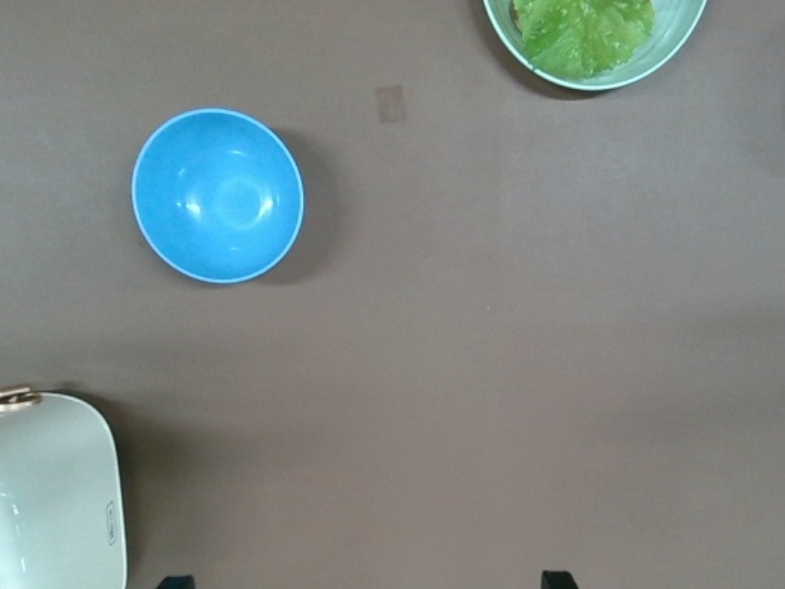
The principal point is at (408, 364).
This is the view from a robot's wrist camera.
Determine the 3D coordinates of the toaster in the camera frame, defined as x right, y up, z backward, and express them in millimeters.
[-274, -130, -412]

